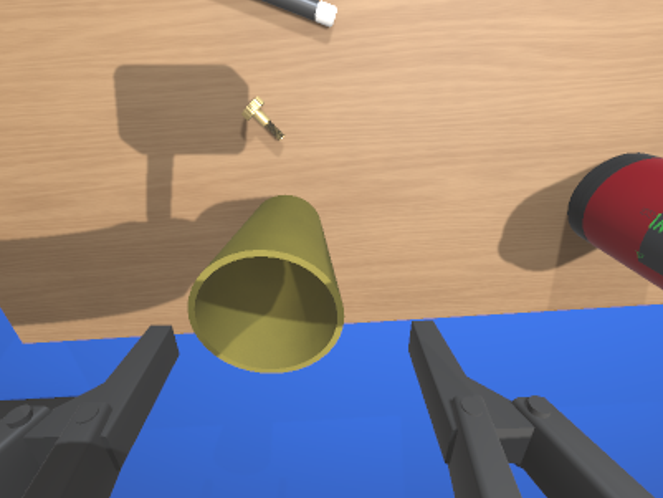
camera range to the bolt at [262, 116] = 18.4 cm
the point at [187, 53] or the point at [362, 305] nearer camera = the point at [187, 53]
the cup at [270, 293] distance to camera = 20.2 cm
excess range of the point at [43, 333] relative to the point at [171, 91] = 8.5 cm
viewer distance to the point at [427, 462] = 164.5 cm
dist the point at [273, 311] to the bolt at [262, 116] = 11.2 cm
